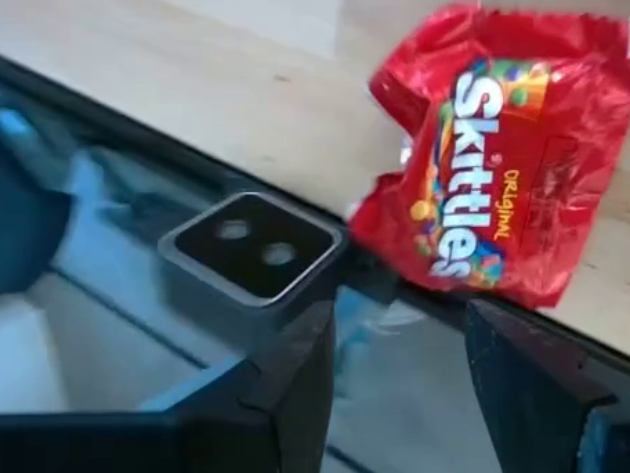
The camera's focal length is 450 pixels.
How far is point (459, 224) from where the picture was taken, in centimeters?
12.2 centimeters
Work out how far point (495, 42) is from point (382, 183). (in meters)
0.047 meters
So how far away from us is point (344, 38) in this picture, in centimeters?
13.9 centimeters
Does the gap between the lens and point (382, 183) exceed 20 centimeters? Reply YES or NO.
NO
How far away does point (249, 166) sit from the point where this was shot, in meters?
0.184 meters
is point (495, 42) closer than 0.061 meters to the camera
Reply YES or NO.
NO
